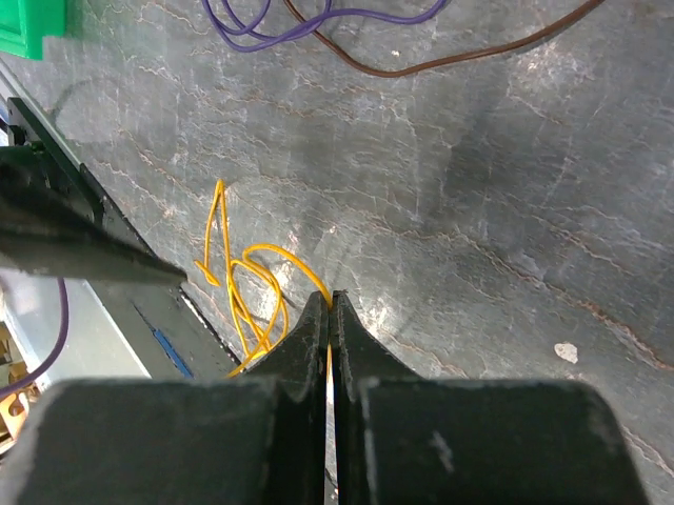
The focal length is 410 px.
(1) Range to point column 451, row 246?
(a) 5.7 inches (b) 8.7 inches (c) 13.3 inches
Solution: a
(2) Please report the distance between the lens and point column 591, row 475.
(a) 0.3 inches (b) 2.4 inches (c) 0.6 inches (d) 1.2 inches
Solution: d
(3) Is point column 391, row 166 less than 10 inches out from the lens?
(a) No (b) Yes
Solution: b
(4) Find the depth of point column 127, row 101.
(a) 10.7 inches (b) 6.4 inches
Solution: a
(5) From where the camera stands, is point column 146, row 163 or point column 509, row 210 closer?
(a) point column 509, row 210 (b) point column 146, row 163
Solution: a
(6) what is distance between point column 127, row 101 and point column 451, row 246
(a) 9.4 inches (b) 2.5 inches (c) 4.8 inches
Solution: a
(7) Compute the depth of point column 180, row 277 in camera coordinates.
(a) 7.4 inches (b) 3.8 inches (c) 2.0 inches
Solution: a
